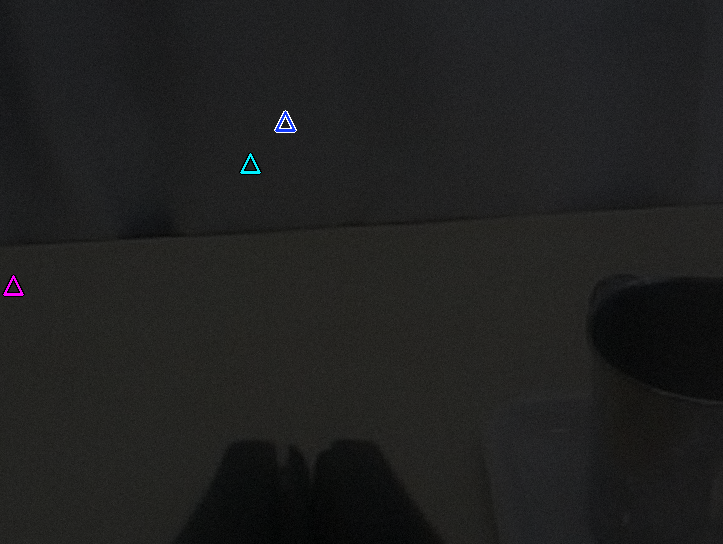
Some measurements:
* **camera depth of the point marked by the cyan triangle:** 73 cm
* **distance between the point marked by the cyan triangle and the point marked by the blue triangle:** 4 cm
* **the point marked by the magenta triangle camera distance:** 70 cm
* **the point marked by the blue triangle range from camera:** 71 cm
